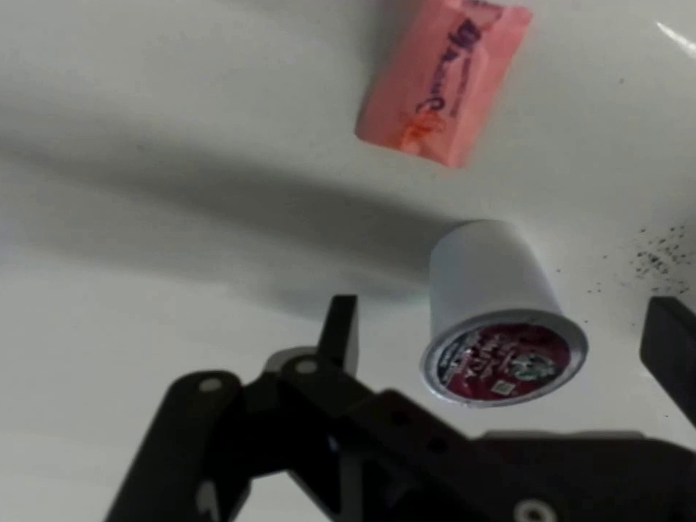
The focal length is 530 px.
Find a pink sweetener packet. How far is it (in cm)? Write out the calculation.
Location: (446, 83)
Opposite edges: (391, 50), (495, 97)
Size in pixels = sqrt((495 - 391)**2 + (97 - 50)**2) = 114 px
Actual size ~ 2.9 cm
Distance from the camera = focal length * actual size / size in pixels = 530 * 2.9 / 114 = 13.5 cm
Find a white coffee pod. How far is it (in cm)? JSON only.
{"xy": [488, 269], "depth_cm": 16.0}
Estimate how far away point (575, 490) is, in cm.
8.4
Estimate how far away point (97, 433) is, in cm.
25.9
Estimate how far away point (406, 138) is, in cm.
14.6
